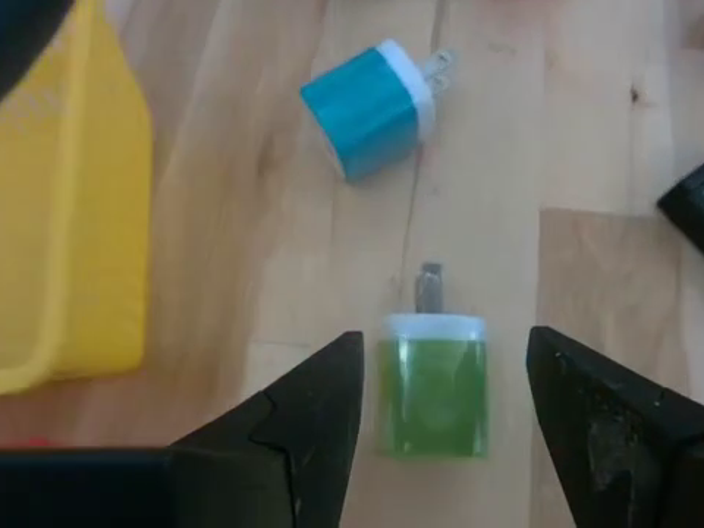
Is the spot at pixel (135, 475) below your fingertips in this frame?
Yes.

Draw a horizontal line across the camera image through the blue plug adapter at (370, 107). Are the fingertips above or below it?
The fingertips appear below the blue plug adapter at (370, 107) in the camera image.

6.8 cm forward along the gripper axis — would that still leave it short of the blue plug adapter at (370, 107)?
No

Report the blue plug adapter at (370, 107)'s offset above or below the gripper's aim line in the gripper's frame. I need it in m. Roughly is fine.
Move 0.05 m up.

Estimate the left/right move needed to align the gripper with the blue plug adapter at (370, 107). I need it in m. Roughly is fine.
Just about 0.02 m left.

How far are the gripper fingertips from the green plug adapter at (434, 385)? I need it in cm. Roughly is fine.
My estimate: 1 cm.

